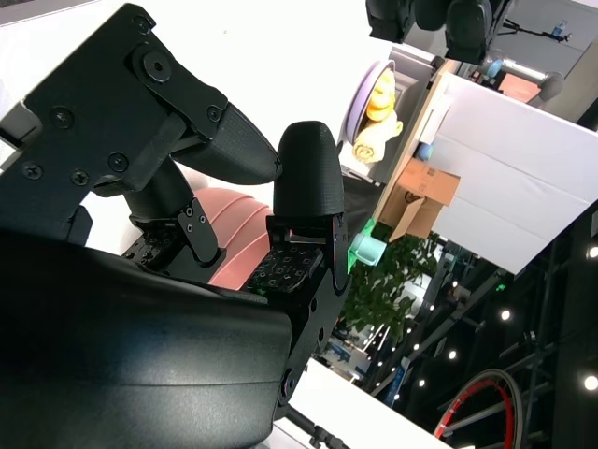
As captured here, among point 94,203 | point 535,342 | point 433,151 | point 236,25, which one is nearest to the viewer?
point 94,203

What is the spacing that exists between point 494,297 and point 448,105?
376.9 cm

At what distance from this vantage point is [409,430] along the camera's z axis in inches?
74.57

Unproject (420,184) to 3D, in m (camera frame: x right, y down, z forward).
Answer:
(0.674, -0.239, 2.079)

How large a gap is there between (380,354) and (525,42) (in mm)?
4075

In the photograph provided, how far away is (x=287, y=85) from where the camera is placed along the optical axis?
46.1 centimetres

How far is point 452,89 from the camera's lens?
6.138ft

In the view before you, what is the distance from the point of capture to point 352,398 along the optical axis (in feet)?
6.431

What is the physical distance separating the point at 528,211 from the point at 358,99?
181.3 centimetres

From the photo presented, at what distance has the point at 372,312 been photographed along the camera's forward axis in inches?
152.30

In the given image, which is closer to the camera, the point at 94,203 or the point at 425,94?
the point at 94,203

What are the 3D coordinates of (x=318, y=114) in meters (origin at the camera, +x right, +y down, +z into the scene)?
(0.028, -0.188, 0.618)

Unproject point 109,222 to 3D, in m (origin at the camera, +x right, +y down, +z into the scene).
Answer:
(-0.151, -0.004, 0.288)

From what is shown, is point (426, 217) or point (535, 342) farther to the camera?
point (535, 342)

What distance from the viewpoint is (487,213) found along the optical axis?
87.31 inches

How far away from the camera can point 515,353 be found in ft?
13.303

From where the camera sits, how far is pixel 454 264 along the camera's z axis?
16.172 feet

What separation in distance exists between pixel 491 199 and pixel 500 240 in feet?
1.065

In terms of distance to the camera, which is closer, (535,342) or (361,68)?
(361,68)

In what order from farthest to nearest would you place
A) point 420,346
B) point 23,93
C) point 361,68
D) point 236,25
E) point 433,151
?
point 420,346 > point 433,151 > point 361,68 > point 236,25 > point 23,93

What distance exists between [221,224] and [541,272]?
4.783 meters

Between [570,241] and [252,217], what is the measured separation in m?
4.560

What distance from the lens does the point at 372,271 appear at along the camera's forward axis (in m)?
3.768
